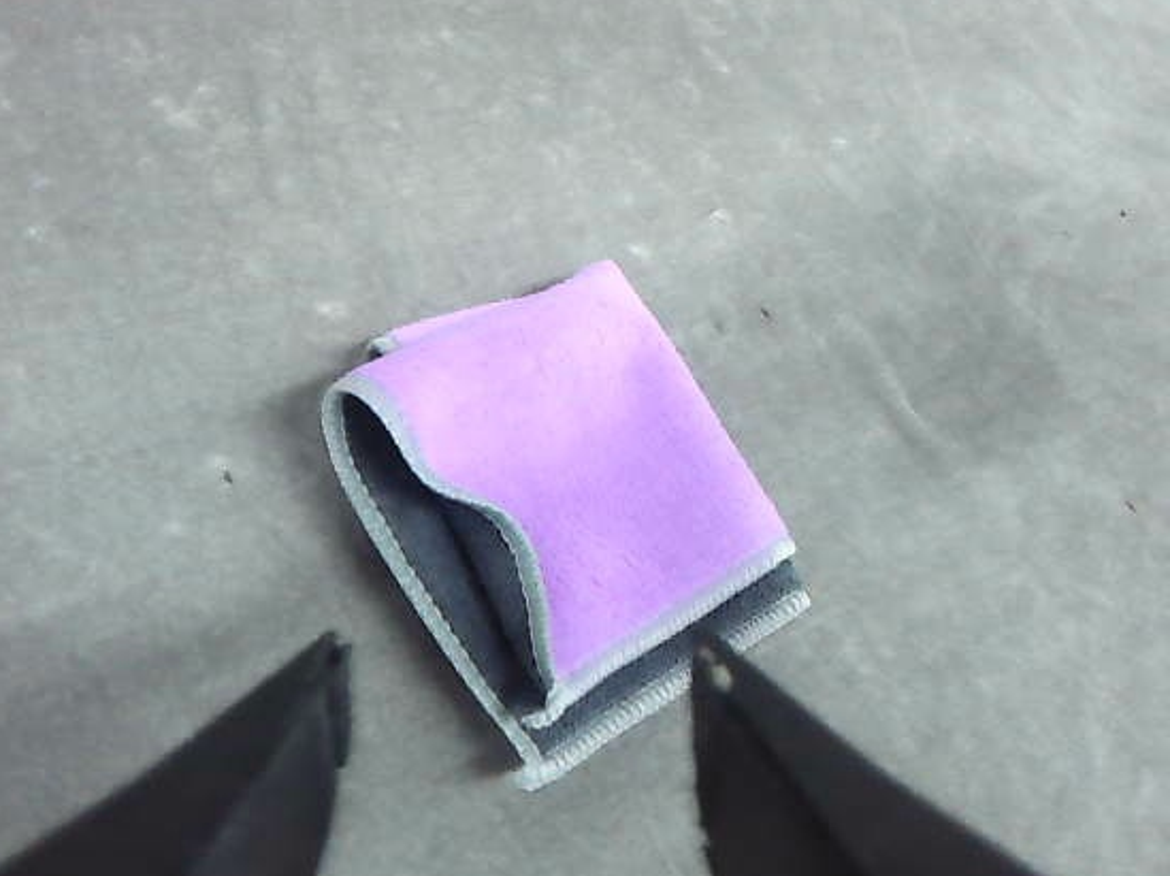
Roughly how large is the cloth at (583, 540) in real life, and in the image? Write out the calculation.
Actual size ≈ 13.5 cm
Edge pixels: (443, 316), (679, 694)
Size in the image = √((679 − 443)² + (694 − 316)²) = 446 px
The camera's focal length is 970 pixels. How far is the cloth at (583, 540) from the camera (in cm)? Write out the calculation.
Depth = focal length × actual size / size in the image = 970 × 13.5 / 446 = 29.4 cm
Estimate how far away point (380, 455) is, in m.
0.28
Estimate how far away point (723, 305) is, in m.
0.38
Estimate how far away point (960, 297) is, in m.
0.43
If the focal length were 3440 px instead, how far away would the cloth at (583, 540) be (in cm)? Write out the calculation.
Depth = focal length × actual size / size in the image = 3440 × 13.5 / 446 = 104.1 cm
